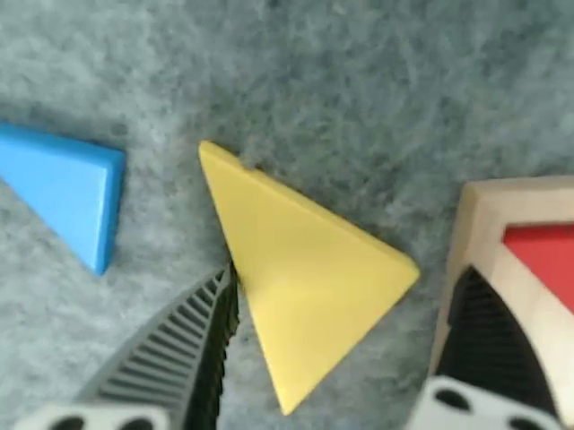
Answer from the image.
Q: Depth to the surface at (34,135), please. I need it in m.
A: ~0.095 meters
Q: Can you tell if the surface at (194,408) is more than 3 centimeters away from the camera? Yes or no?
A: yes
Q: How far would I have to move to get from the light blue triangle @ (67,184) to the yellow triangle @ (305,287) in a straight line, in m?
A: ~0.066 meters
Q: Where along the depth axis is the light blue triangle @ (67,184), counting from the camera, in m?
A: ~0.097 meters
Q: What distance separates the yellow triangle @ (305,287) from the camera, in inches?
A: ~4.4 inches
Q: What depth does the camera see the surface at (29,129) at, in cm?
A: ~9.5 centimeters
